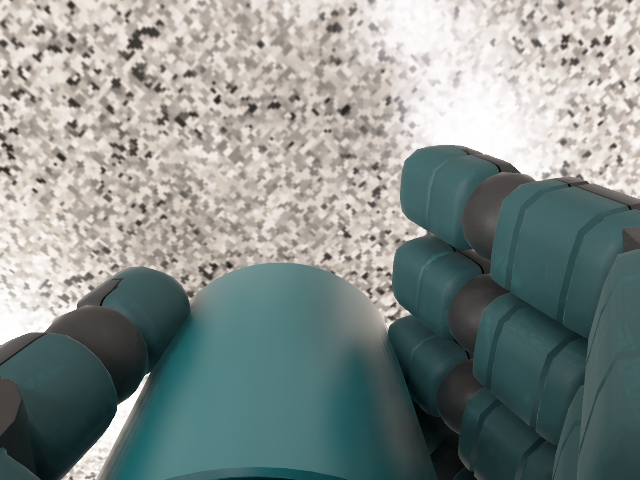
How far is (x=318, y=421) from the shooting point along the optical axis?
0.109 meters

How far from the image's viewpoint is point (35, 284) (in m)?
0.277

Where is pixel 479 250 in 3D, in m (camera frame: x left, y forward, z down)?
(-0.039, 0.130, 0.003)

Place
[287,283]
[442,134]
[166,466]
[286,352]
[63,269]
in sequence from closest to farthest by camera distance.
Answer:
[166,466]
[286,352]
[287,283]
[442,134]
[63,269]

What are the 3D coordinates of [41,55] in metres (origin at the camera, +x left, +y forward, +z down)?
(0.121, 0.231, -0.080)

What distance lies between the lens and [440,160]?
0.140 metres

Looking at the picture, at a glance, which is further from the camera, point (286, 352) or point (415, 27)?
point (415, 27)

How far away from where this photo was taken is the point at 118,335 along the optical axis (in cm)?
13.9

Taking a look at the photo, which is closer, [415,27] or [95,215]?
[415,27]

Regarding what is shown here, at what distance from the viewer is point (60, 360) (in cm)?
12.3

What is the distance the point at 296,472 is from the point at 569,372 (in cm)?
5.8

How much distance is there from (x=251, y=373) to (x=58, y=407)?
42 millimetres

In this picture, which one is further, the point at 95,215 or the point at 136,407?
the point at 95,215

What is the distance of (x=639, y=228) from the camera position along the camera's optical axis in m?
0.096

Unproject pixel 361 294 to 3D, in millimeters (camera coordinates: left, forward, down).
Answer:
(-14, 180, 18)

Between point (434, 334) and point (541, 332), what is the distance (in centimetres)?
5.1

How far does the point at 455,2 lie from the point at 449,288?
146mm

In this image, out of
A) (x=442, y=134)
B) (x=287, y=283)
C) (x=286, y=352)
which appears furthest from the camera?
(x=442, y=134)

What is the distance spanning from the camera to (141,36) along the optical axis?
0.229 m

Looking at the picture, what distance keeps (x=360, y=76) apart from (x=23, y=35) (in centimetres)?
14.6

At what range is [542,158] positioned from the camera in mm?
259

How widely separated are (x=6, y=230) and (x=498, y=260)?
24.3 centimetres

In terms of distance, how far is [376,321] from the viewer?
0.171 metres
